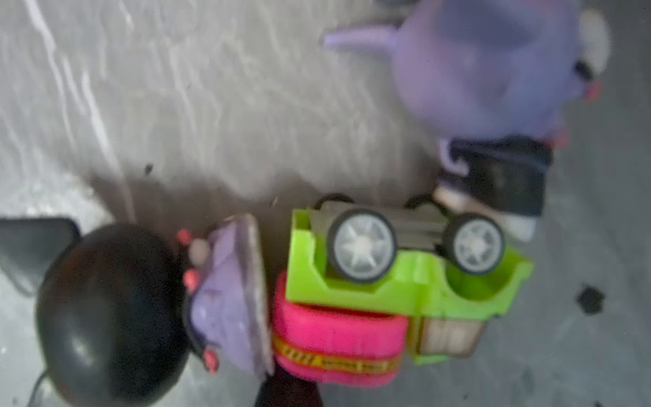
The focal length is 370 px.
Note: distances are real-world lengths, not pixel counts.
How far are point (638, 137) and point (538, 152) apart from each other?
0.050m

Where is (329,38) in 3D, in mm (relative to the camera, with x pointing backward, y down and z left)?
(-92, -40, -1)

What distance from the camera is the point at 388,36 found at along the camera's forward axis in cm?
8.1

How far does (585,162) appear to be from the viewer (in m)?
0.105

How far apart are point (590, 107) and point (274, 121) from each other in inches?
3.28

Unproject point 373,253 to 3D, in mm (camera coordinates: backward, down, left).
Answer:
(-73, 8, -9)

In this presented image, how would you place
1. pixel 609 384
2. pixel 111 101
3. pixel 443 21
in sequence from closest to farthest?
pixel 443 21
pixel 111 101
pixel 609 384

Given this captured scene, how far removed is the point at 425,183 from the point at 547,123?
3.2 centimetres

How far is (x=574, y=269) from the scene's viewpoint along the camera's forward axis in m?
0.110

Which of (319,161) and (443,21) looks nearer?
(443,21)

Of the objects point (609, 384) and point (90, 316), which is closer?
point (90, 316)

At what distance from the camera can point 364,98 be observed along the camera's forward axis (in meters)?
0.096

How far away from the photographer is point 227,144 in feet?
0.311

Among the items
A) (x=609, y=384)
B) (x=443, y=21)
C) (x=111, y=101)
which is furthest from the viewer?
(x=609, y=384)

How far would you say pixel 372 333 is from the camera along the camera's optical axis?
0.080 metres

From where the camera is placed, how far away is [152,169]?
9.4cm

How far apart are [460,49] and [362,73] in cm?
3.4

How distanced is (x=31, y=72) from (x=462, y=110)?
0.105 m

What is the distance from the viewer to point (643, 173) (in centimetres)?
10.7

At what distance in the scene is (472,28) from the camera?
0.062m

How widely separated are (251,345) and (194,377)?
36 millimetres

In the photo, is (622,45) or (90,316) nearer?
(90,316)

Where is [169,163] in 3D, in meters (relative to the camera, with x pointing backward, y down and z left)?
(-0.094, -0.010, 0.042)
